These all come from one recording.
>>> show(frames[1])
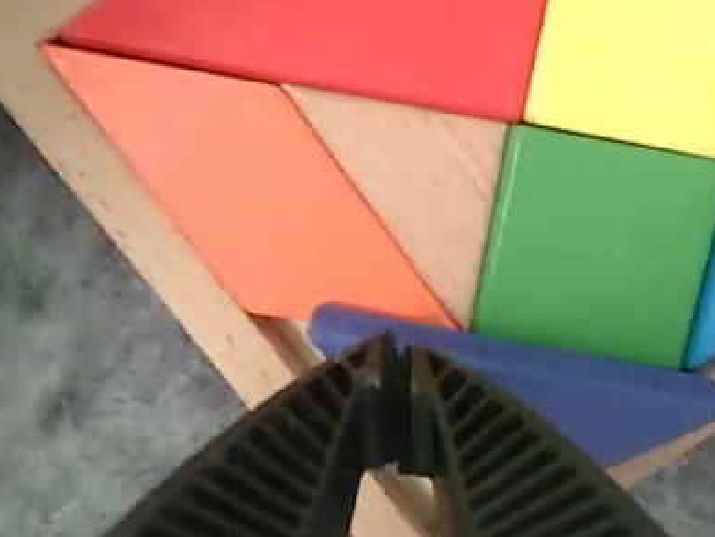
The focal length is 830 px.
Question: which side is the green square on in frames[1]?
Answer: Right

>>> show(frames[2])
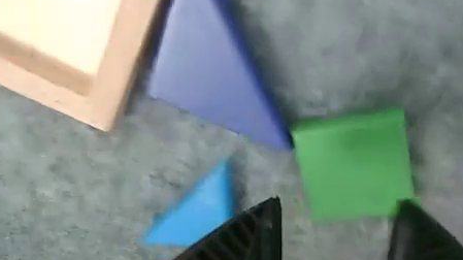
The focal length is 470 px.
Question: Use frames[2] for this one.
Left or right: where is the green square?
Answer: Right

